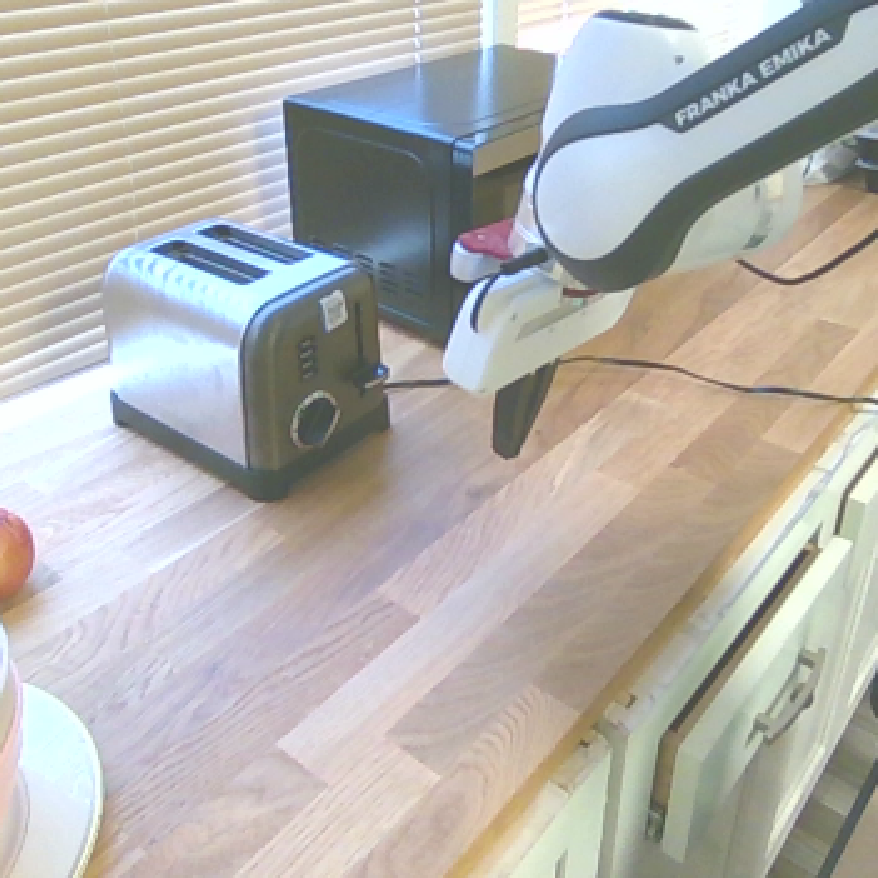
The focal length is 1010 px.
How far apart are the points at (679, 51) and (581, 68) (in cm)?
6.0
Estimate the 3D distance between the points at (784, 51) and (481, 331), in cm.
26.7
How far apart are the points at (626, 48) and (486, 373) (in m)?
0.223
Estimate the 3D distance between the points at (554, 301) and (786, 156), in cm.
24.5
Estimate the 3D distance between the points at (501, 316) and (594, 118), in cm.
15.8
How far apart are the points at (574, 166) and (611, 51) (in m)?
0.116
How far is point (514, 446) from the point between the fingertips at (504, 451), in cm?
2.0
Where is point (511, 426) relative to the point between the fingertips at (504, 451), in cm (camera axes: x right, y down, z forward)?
0.4, -2.3, -3.0
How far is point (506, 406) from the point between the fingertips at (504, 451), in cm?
5.2
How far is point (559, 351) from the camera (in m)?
0.744
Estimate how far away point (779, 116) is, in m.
0.473
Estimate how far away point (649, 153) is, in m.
0.513
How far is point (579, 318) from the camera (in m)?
0.745
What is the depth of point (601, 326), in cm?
78.5
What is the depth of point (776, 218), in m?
0.595
